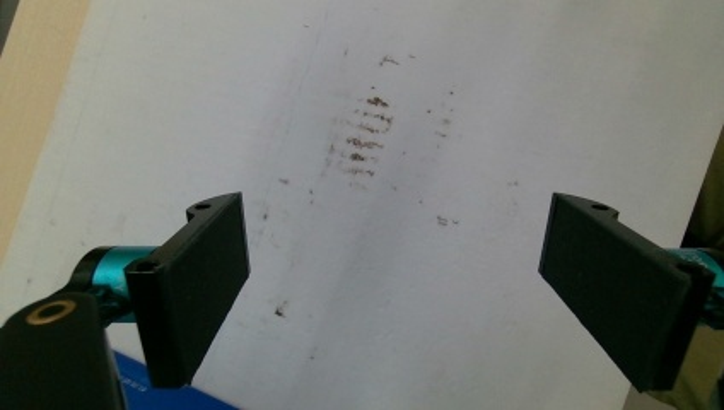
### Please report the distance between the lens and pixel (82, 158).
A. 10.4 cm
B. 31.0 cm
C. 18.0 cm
B. 31.0 cm

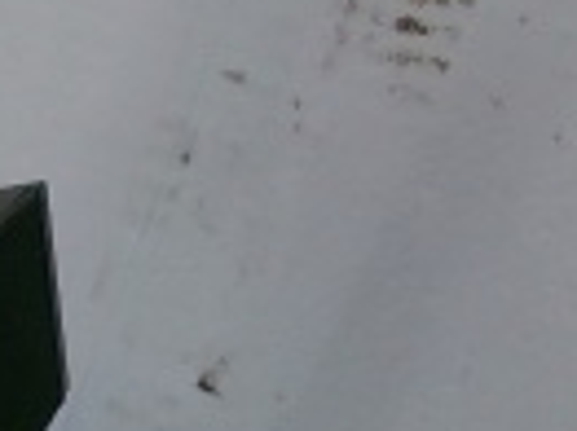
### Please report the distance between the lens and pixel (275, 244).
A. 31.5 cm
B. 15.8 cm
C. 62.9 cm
A. 31.5 cm

